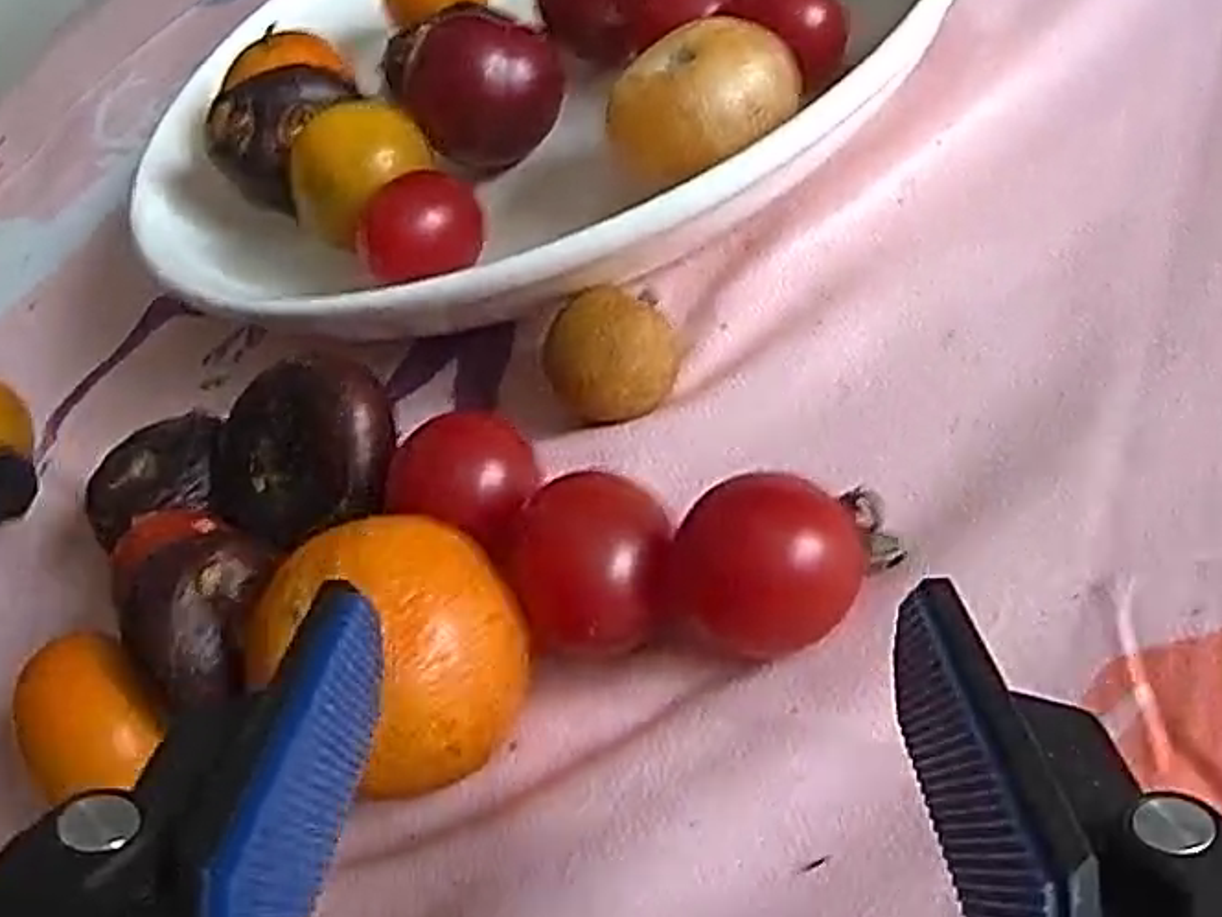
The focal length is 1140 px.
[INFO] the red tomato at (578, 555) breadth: 2.8 cm
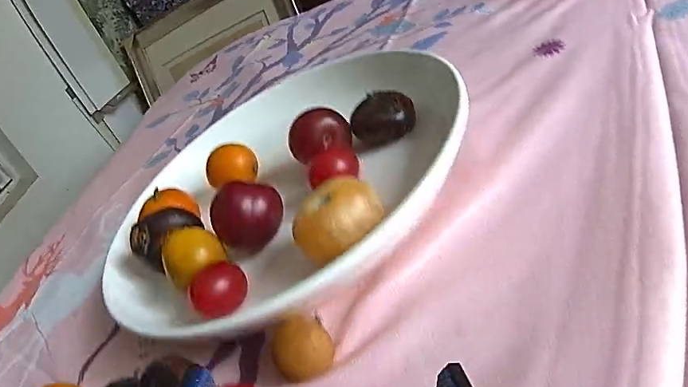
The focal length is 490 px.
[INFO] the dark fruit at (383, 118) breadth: 4.1 cm
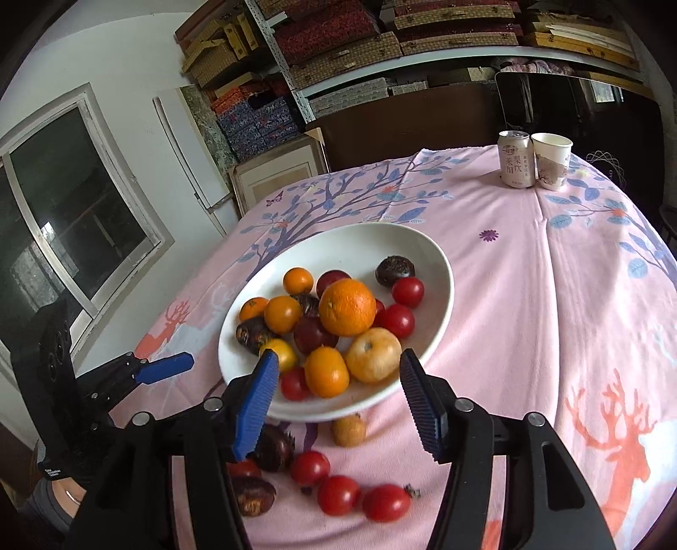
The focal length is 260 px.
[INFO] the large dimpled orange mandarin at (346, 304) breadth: 4.5 cm
